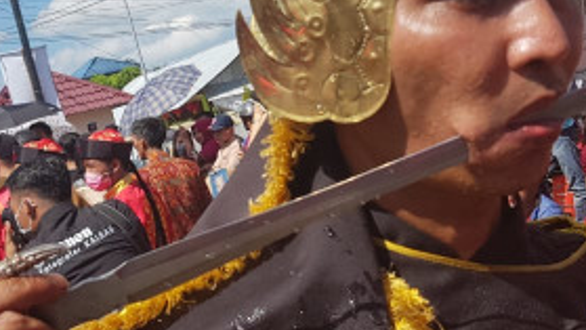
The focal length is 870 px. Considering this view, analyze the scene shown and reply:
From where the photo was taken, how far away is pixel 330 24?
1488 millimetres

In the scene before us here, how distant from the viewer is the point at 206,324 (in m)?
1.44

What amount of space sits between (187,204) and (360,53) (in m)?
4.61

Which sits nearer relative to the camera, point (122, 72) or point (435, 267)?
point (435, 267)

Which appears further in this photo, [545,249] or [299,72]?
[545,249]

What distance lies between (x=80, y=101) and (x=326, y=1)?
106ft

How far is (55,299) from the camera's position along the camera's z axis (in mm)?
1172

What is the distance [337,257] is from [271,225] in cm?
23

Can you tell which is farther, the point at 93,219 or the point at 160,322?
the point at 93,219

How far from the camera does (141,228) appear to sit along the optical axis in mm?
4728

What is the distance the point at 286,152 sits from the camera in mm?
1600

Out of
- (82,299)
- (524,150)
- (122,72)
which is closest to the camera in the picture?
(82,299)

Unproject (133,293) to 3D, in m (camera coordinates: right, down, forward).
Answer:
(-0.22, 0.18, 1.21)

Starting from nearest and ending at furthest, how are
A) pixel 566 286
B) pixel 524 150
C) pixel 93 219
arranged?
pixel 524 150, pixel 566 286, pixel 93 219

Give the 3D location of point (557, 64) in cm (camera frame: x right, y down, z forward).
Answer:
(42, -16, 144)

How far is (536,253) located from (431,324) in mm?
417

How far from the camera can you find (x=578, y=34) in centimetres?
155

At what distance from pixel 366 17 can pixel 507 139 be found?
30 centimetres

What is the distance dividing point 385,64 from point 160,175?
4.71 meters

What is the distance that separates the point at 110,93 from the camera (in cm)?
3296

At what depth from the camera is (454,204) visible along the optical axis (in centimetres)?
162

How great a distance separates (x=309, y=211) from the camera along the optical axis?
1.31 m

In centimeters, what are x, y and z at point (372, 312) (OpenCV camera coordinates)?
(13, 24, 145)
